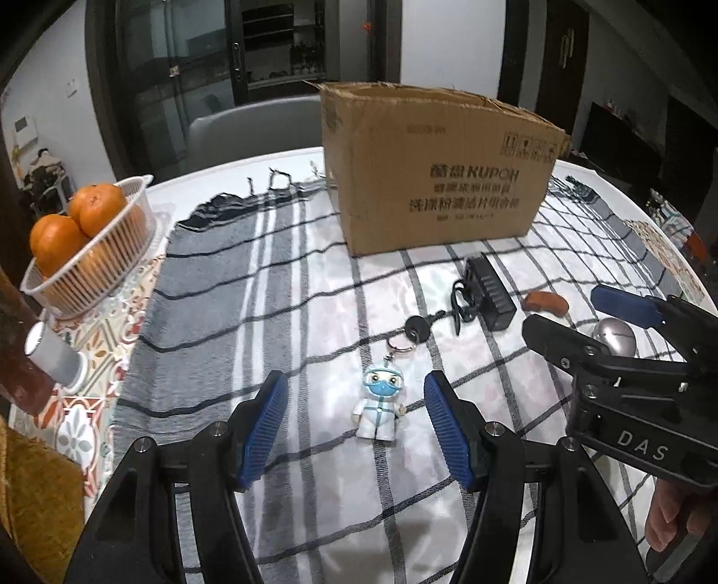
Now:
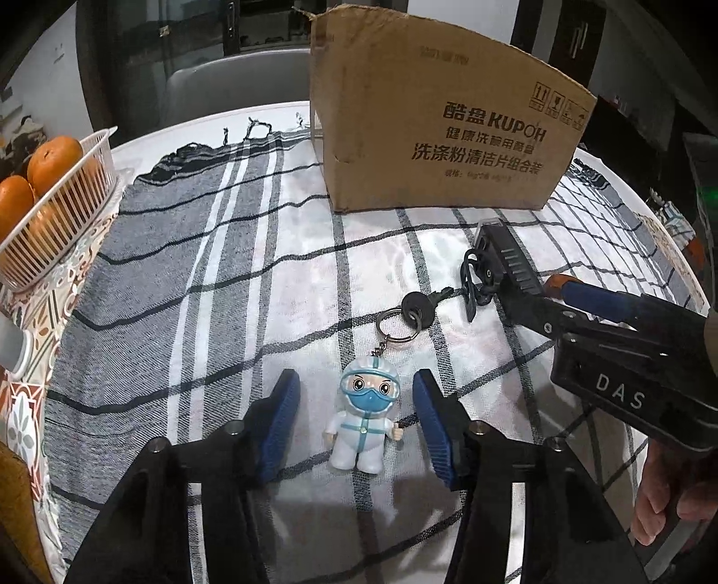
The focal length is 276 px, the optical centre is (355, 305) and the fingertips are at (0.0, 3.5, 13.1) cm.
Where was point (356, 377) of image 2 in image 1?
[373, 373]
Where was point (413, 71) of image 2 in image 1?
[403, 145]
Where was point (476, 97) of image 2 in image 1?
[455, 156]
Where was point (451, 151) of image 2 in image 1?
[439, 202]
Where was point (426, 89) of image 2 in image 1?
[414, 158]
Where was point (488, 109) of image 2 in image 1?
[466, 164]
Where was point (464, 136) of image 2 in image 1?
[448, 189]
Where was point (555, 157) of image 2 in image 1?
[531, 190]
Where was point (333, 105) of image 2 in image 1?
[344, 175]
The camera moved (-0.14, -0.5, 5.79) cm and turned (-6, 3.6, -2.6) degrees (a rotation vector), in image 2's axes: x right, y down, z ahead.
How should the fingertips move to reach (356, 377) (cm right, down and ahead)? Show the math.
Same point in image 1: (373, 373)
Lens distortion: small
Without the rotation = (373, 373) rotated by (6, -3.6, 2.6) degrees = (353, 343)
Shift in y = 343 − 377 = -34 px
Pixels from centre = 343 − 305 = 38 px
Depth = (focal length × move down − pixels from centre × move ahead) / shift = (276 × (-0.5) − 38 × 5.79) / (-34) = (-138 − 220.02) / (-34) = -358.02 / (-34) = 10.5 cm
Right of the camera = (x − centre x) × depth / focal length = (356 − 355) × 10.5 / 276 = 0.0 cm
Down from the camera = (y − centre y) × depth / focal length = (377 − 305) × 10.5 / 276 = 2.7 cm
Offset = (right, down, depth) − fingertips = (0.0, 2.7, 10.5) − (0.0, 3.5, 13.1) = (0.0, -0.8, -2.6) cm
Would closing now pinch that exact spot? maybe
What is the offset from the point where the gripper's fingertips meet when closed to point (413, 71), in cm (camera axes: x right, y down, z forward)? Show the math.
Same point in image 1: (403, 145)
Lens distortion: too large to triangulate
Depth ≈ 11.2 cm
Right of the camera ≈ 3.3 cm
Down from the camera ≈ -13.3 cm
Offset = (right, down, depth) − fingertips = (3.3, -13.3, 11.2) − (0.0, 3.5, 13.1) = (3.3, -16.8, -1.9) cm
Would closing now pinch that exact spot? no
